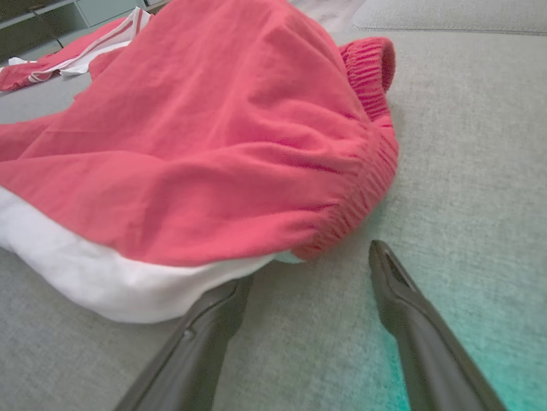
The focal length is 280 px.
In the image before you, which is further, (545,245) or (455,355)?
(545,245)

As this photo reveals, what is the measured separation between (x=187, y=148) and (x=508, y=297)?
0.144 metres

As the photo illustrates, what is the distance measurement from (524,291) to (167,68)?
19.3 centimetres

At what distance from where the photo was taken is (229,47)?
0.141 m

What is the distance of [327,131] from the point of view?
10.0 cm

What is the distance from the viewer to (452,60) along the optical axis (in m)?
0.198

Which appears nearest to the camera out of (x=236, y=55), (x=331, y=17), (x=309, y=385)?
(x=309, y=385)

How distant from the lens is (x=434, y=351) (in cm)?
5.9

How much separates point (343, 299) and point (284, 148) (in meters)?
0.057

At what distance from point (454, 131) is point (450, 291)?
3.64 inches

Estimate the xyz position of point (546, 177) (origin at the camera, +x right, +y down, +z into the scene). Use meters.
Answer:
(0.119, -0.013, 0.108)

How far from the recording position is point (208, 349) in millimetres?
69

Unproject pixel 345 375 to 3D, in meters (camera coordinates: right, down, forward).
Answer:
(0.022, 0.054, 0.083)

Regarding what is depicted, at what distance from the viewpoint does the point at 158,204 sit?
0.099 metres

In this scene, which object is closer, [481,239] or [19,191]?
[481,239]

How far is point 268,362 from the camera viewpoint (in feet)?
0.302

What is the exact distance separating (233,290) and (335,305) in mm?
37

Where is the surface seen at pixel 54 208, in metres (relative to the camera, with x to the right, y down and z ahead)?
(-0.099, 0.002, 0.137)

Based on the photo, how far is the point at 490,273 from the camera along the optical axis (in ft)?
0.292

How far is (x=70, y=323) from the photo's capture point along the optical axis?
125 mm

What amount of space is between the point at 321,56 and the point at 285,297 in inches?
3.64

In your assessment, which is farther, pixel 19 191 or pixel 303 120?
pixel 19 191

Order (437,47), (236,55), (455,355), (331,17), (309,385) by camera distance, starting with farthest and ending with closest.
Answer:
(331,17) → (437,47) → (236,55) → (309,385) → (455,355)
